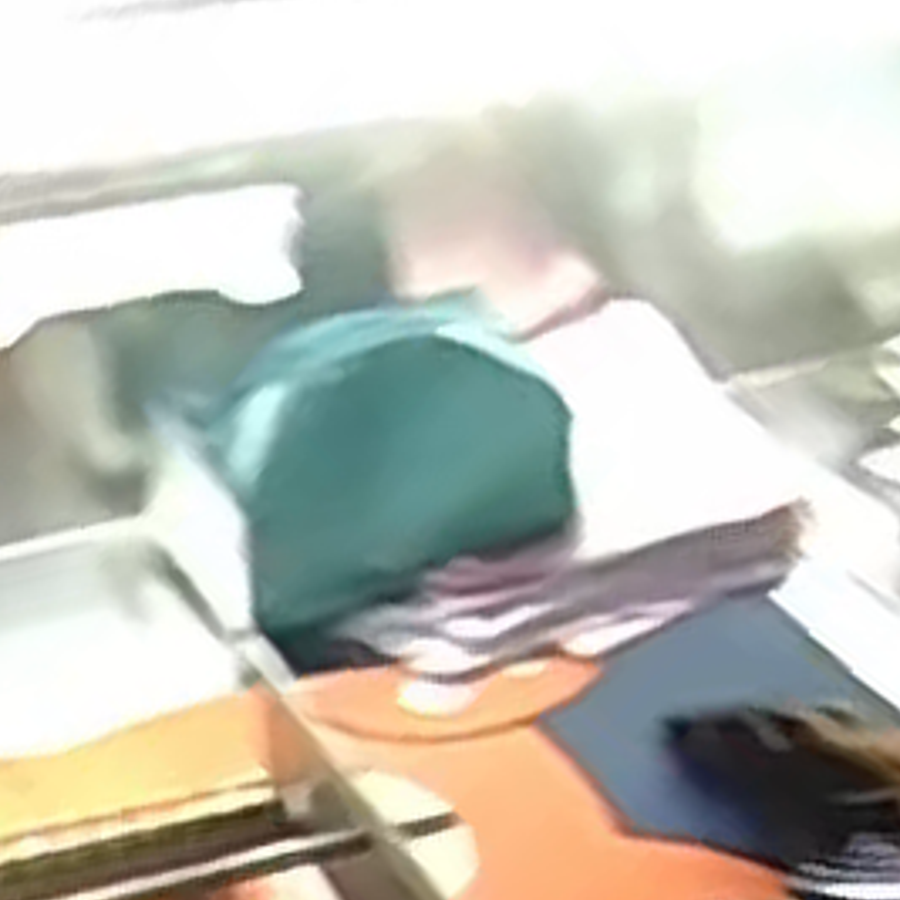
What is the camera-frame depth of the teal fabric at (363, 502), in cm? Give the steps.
Edges: (177, 558), (547, 375)
Actual size across the view ≈ 15.4 cm
Size in pixels = √((547 - 177)² + (558 - 375)²) = 413 px
Focal length ≈ 2440 px
Depth = focal length × actual size / size in pixels = 2440 × 15.4 / 413 = 91.0 cm
